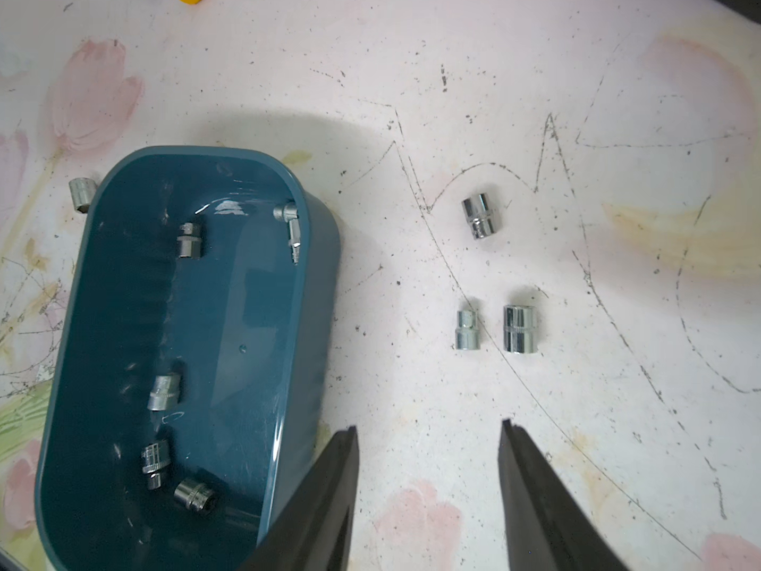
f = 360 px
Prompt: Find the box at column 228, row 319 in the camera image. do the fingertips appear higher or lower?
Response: Lower

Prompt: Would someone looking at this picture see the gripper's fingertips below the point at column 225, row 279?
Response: Yes

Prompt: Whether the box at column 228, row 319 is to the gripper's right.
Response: No

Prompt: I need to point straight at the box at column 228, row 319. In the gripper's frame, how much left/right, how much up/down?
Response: Left 6.0 inches, down 3.3 inches

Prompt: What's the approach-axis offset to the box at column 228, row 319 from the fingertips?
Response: 6.3 inches

